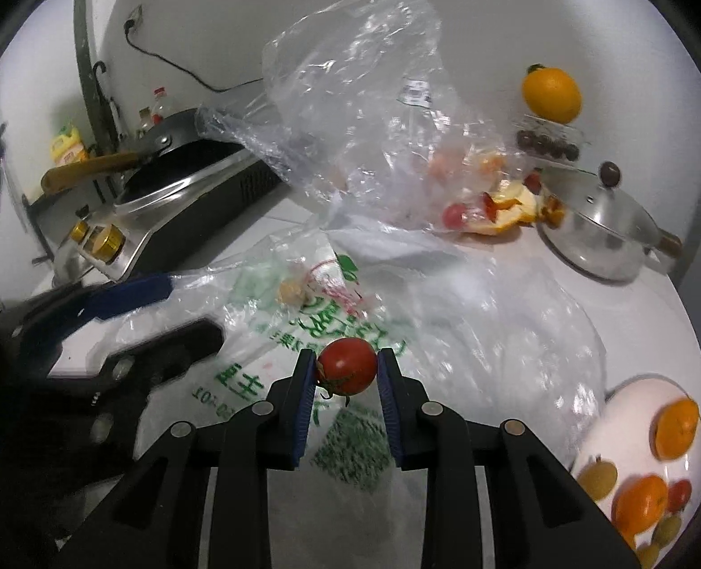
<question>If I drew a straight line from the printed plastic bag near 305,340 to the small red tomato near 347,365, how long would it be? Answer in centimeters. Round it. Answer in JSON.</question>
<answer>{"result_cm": 10}</answer>
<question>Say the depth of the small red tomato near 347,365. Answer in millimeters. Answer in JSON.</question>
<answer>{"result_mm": 108}</answer>
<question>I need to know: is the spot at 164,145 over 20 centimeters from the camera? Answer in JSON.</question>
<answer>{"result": true}</answer>
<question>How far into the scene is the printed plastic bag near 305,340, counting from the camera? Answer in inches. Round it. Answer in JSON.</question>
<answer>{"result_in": 8}</answer>
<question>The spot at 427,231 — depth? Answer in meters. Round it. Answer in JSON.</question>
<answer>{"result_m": 0.26}</answer>
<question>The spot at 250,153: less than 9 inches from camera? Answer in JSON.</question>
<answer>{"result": false}</answer>
